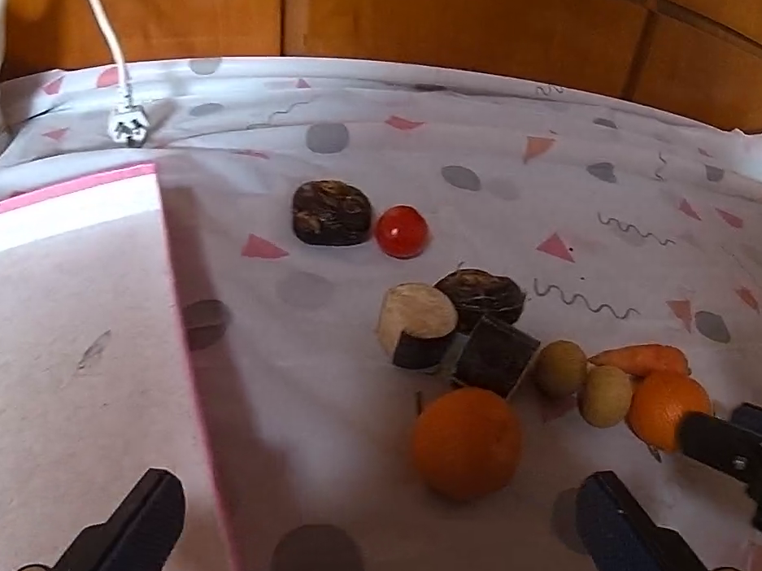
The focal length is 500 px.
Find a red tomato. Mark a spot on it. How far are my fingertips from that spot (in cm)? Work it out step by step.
Where the fingertips would meet: at (377, 459), depth ≈ 13.1 cm
Red tomato: at (402, 232), depth ≈ 26.1 cm
Forward = object depth - fingertip depth = 26.1 - 13.1 = 13.0 cm
Right of the fingertips ≈ 1.3 cm
Down from the fingertips ≈ -8.6 cm
Total distance = √(forward² + right² + down²) = √(13.0² + 1.3² + (-8.6)²) = 15.6 cm
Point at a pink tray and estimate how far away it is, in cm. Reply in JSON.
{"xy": [58, 412], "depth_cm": 17.2}
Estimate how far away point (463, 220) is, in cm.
30.4
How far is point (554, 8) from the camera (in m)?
0.408
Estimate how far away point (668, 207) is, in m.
0.363
